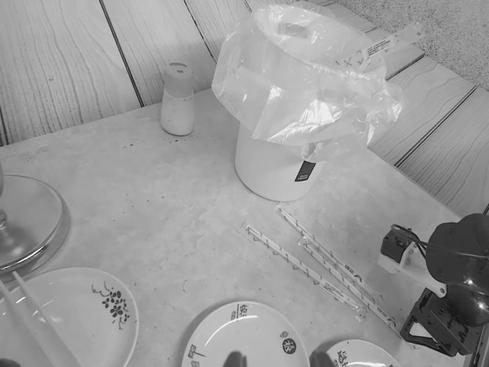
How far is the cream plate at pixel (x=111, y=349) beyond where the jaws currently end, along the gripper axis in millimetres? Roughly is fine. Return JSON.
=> {"answer_mm": 154}
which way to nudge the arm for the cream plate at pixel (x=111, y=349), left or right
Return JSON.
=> {"answer": "left"}
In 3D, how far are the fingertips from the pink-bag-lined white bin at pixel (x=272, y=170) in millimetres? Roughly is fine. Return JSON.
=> {"answer_mm": 390}
